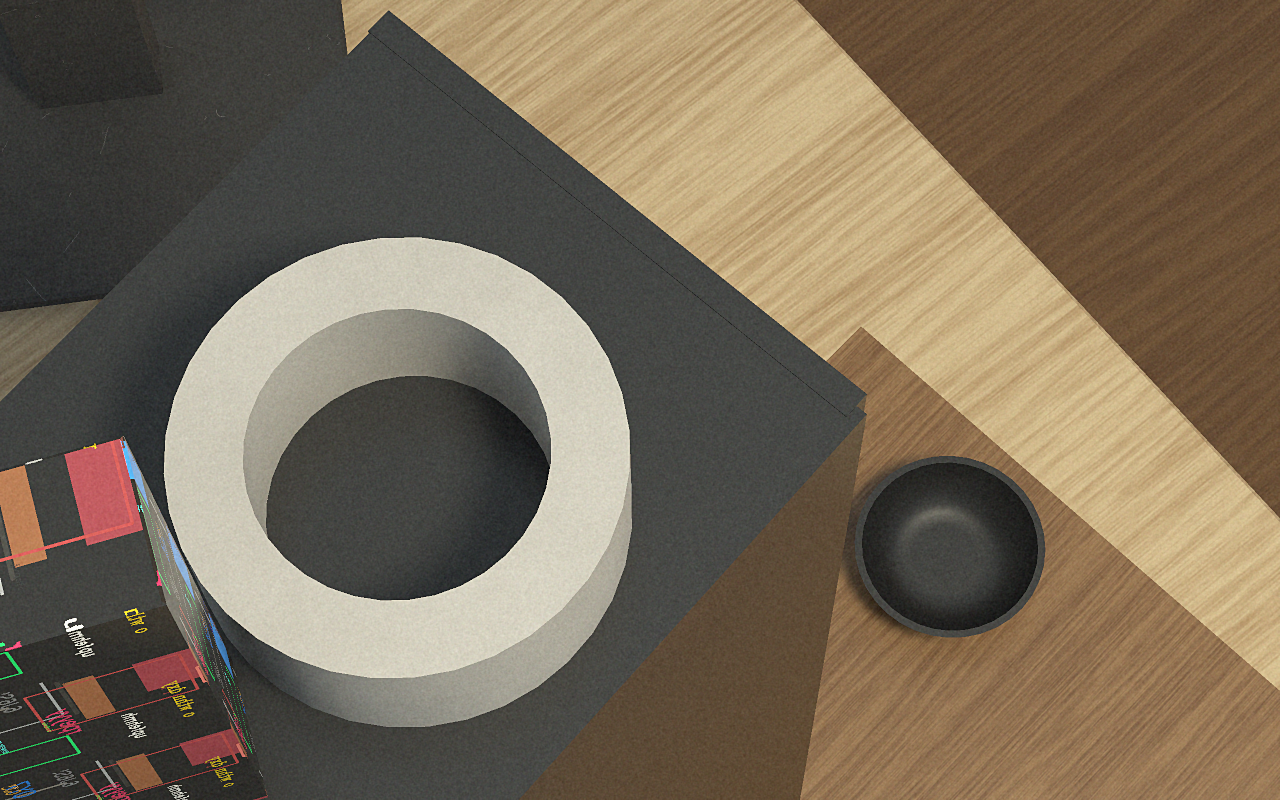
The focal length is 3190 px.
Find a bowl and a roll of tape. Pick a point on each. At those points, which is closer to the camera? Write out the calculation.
Bowl: pixel (950, 546), depth ≈ 134.1 cm
Roll of tape: pixel (348, 346), depth ≈ 81.3 cm
Compare the depths: 81.3 < 134.1
Closer: roll of tape
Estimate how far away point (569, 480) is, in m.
0.781
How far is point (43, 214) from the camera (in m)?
1.390
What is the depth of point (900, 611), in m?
1.318
